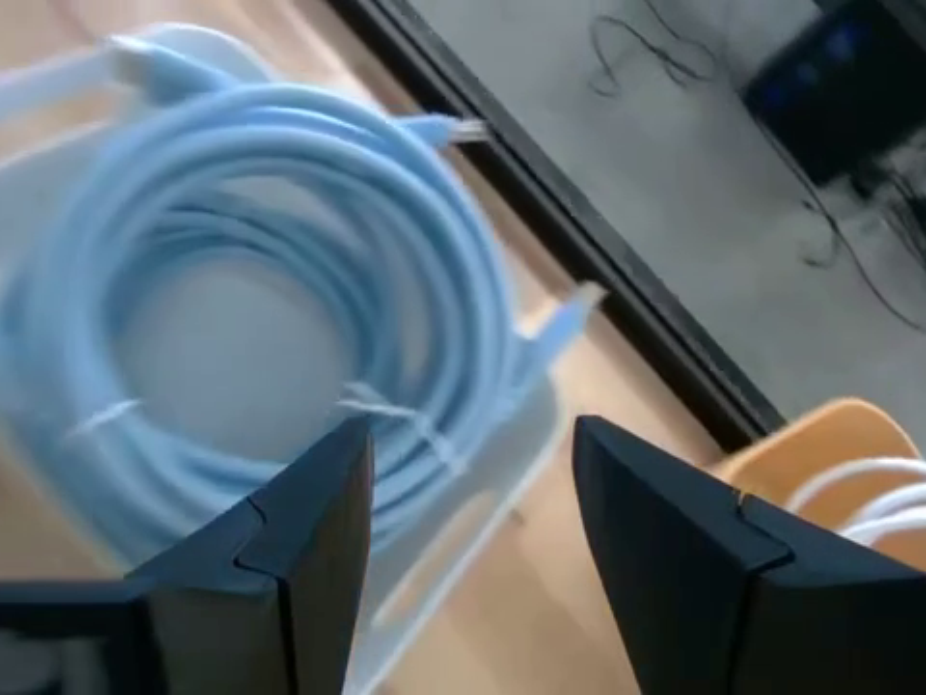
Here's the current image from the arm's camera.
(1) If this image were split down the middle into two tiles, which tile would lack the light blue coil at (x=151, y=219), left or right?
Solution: right
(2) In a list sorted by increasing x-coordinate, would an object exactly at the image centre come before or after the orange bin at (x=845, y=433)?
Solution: before
